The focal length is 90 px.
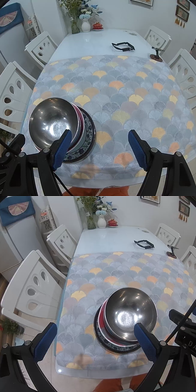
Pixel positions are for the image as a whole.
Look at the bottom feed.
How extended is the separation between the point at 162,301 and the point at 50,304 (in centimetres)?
50.5

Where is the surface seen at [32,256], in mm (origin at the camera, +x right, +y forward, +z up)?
(-308, 337, 181)

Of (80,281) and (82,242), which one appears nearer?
(80,281)

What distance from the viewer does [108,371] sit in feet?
0.655

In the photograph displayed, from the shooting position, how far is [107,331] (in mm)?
179

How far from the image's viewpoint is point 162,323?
0.828ft

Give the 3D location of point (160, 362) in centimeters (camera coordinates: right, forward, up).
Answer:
(4.7, 4.2, -5.0)

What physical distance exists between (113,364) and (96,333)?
0.112 m

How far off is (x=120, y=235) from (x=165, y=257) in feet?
1.387

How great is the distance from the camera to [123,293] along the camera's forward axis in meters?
0.197

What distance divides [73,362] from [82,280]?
12.37 inches

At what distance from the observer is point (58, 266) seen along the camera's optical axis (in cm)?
127.3

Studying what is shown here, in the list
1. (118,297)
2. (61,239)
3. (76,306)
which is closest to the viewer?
(118,297)

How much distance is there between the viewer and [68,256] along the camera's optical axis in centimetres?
63.9

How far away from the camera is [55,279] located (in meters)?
0.534

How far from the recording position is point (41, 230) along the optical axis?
0.799m

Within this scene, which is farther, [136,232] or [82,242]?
[136,232]
